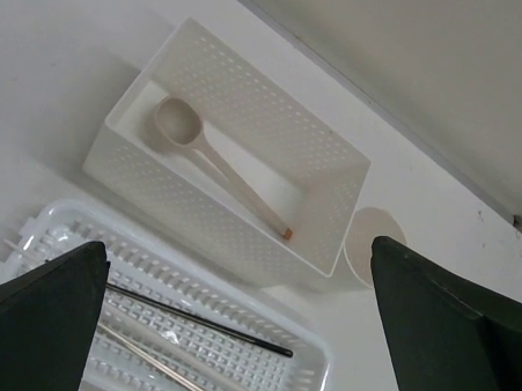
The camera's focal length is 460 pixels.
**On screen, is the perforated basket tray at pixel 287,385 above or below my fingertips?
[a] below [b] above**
a

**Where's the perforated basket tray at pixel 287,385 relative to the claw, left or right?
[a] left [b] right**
b

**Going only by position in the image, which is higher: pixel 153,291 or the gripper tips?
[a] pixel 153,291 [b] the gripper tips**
b

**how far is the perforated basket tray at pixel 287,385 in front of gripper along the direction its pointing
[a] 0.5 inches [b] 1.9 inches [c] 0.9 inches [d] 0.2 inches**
b

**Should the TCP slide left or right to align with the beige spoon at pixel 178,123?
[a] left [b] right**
a

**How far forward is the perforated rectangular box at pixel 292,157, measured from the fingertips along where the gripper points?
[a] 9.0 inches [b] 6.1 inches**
a

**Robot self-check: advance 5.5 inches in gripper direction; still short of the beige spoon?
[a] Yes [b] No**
a

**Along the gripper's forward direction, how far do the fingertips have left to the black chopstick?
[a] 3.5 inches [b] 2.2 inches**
a

